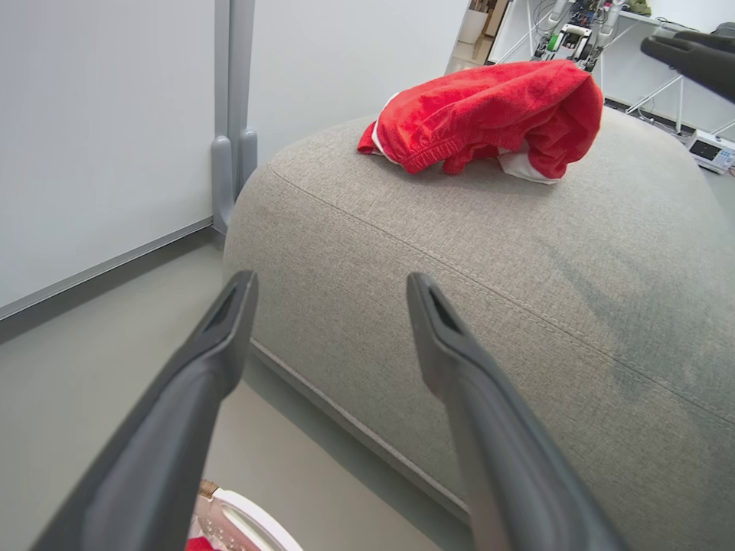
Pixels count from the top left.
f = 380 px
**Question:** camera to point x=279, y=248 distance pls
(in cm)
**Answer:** 37.6 centimeters

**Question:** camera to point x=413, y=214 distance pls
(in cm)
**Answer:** 34.8 centimeters

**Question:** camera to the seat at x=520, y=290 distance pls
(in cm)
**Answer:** 31.3 centimeters

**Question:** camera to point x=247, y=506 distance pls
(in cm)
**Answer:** 28.7 centimeters

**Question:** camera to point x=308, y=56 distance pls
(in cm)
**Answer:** 72.0 centimeters

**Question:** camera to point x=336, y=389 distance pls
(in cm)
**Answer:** 41.5 centimeters

